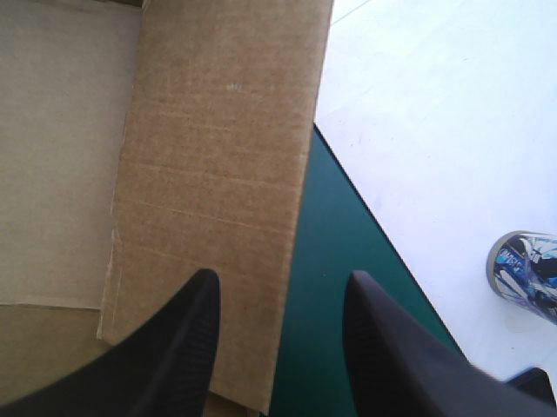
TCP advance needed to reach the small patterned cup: 136 millimeters.
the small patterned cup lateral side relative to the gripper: Right.
